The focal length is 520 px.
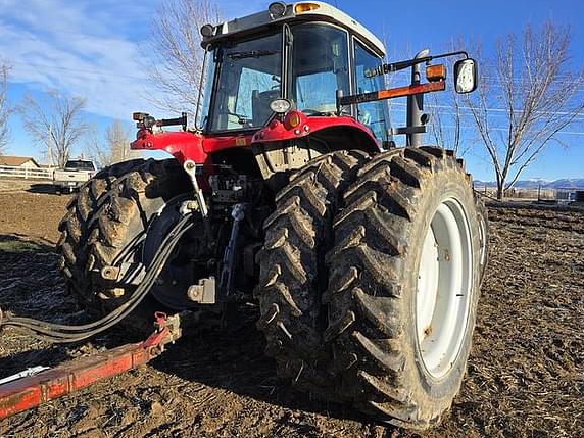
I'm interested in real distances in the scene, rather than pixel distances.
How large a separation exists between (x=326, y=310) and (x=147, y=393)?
4.42 feet

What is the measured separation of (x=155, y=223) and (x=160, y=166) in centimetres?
44

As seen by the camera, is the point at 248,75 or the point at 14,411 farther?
the point at 248,75

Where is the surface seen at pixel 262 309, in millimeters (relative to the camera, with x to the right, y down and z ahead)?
(-150, 468, 2681)

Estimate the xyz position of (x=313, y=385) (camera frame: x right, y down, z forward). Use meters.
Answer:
(0.12, 0.87, 2.74)

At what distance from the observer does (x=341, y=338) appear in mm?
2488

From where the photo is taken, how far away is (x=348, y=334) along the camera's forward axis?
8.09 feet

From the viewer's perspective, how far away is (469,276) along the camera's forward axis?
3.60 m

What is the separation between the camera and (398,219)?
8.31ft

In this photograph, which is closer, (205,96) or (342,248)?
(342,248)

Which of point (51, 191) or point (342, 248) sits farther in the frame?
point (51, 191)

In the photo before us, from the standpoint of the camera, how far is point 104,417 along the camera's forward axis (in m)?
2.90

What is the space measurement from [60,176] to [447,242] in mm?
23563

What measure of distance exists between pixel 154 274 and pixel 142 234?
43cm

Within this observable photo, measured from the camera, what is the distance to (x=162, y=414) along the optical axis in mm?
2938

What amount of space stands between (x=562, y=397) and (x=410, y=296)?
150cm

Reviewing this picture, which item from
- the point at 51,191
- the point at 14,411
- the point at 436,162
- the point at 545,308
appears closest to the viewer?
the point at 14,411

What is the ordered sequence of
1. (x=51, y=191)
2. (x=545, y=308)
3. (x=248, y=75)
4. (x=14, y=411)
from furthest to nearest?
1. (x=51, y=191)
2. (x=545, y=308)
3. (x=248, y=75)
4. (x=14, y=411)

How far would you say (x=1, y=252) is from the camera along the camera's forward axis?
7.84 metres

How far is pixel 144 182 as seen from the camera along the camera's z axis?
12.2 ft

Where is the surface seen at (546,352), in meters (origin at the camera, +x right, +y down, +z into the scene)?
(1.99, 1.04, 4.06)

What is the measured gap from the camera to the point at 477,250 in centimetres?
364

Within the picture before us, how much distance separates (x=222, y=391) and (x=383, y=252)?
149cm
